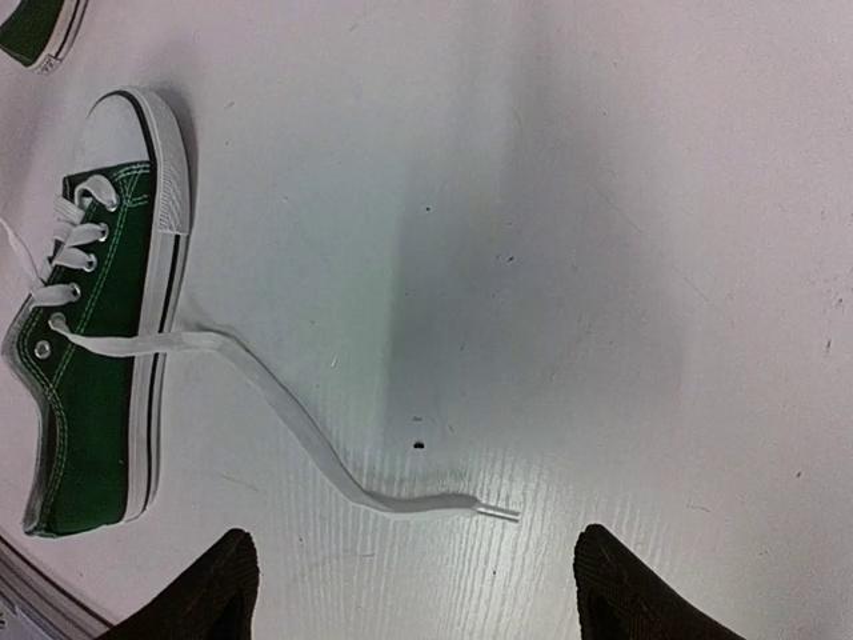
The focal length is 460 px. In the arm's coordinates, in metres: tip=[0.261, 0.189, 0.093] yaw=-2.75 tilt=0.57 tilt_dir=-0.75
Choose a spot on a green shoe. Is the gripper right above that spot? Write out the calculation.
Green shoe: pixel (108, 280)
Where the gripper would land: (480, 452)
Offset right in the picture ≈ -0.184 m
Offset up in the picture ≈ 0.078 m
Picture right, in the arm's axes = (cos(yaw), sin(yaw)) = (cos(-2.75), sin(-2.75)) = (-0.924, -0.382)
Picture up, in the arm's axes = (-sin(yaw), cos(yaw)) = (0.382, -0.924)
Move = offset right × picture right + offset up × picture up = -0.184 × (-0.924, -0.382) + 0.078 × (0.382, -0.924) = (0.200, -0.002) m
Target = tip + move = (0.261, 0.189) + (0.200, -0.002) = (0.461, 0.187) m
Length of the move = √(0.200² + (-0.002)²) = 0.200 m
Lined up (within 0.02 m)? 0.200 ≥ 0.02, so no
